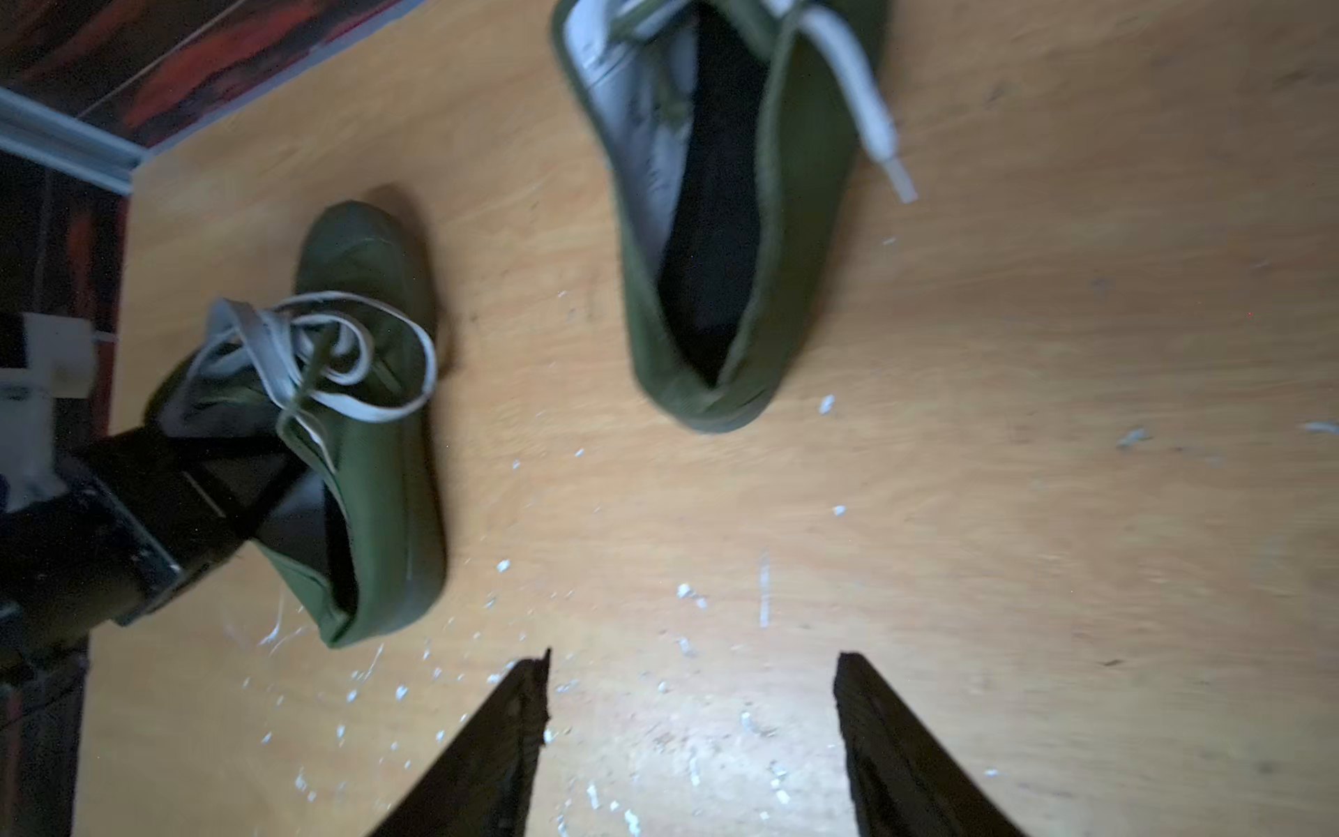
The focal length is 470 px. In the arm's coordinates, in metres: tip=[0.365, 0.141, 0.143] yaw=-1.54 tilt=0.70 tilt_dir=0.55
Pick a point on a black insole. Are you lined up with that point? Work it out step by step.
Black insole: pixel (714, 218)
Where the gripper would land if lowered straight down: (789, 570)
Offset right in the picture ≈ -0.026 m
Offset up in the picture ≈ 0.152 m
Picture right, in the arm's axes = (cos(yaw), sin(yaw)) = (cos(-1.54), sin(-1.54)) = (0.031, -1.000)
Picture up, in the arm's axes = (-sin(yaw), cos(yaw)) = (1.000, 0.031)
Move = offset right × picture right + offset up × picture up = -0.026 × (0.031, -1.000) + 0.152 × (1.000, 0.031) = (0.151, 0.031) m
New position = tip + move = (0.365, 0.141) + (0.151, 0.031) = (0.516, 0.172) m
Distance to move = √(0.151² + 0.031²) = 0.154 m
Lined up (within 0.02 m)? 0.154 ≥ 0.02, so no
